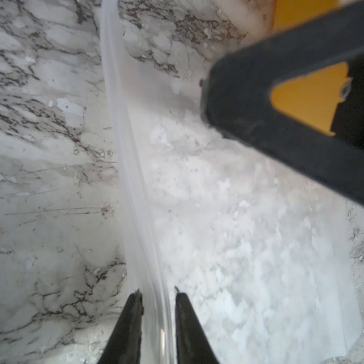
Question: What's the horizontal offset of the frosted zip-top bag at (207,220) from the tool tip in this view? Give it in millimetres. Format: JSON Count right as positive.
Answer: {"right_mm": 41}

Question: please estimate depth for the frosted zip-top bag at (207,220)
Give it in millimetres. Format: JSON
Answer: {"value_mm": 160}

